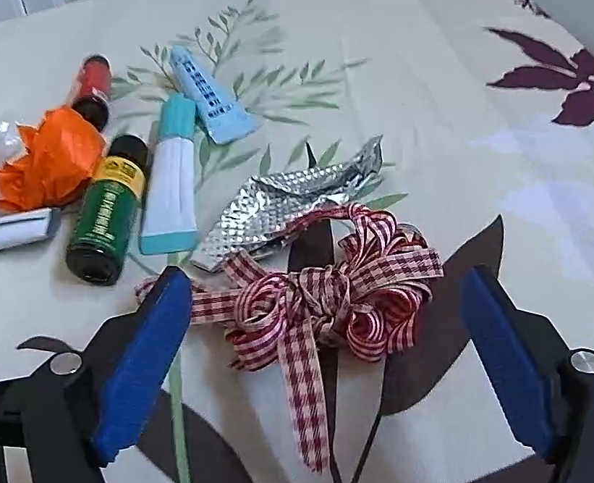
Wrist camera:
depth to the spot at (497, 337): 9 centimetres
the spot at (64, 441) distance to camera: 6 centimetres
sensor-to-spot at (479, 70) distance: 24 centimetres
the spot at (323, 115) depth from viewpoint: 22 centimetres
the spot at (242, 422) observed depth: 13 centimetres
camera range to the spot at (41, 134): 17 centimetres
depth at the spot at (438, 39): 26 centimetres
the spot at (242, 422) distance from the spot at (41, 134): 14 centimetres
